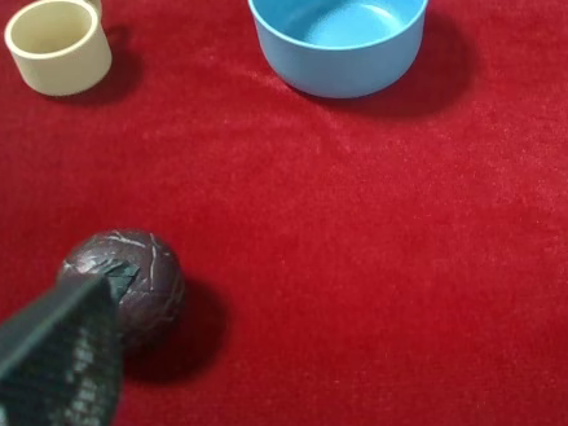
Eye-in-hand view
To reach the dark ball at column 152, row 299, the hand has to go left.
